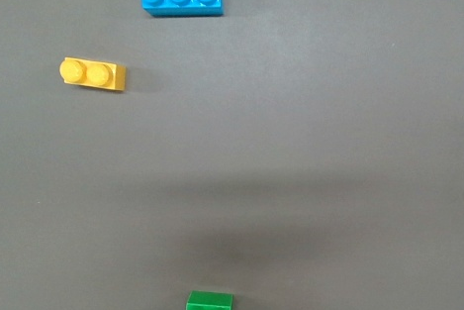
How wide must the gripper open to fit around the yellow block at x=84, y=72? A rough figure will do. Best guess: 3 cm.
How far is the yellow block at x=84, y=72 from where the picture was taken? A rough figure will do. It's roughly 46 cm from the lens.
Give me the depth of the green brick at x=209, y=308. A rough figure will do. The depth is 54 cm.
